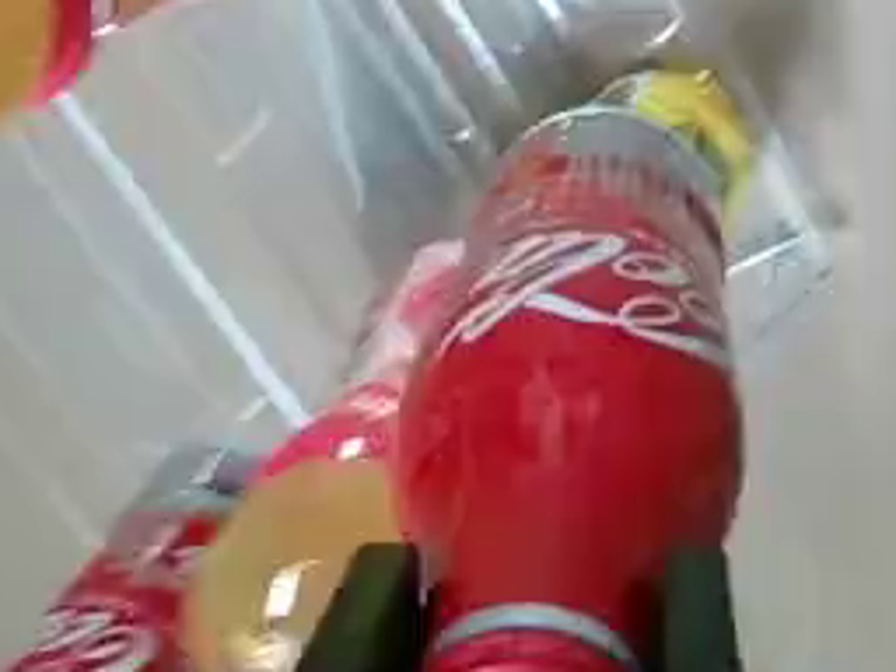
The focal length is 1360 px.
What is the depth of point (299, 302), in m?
0.60
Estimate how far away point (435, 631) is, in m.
0.14
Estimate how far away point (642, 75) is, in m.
0.52
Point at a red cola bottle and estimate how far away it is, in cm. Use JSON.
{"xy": [565, 449], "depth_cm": 16.0}
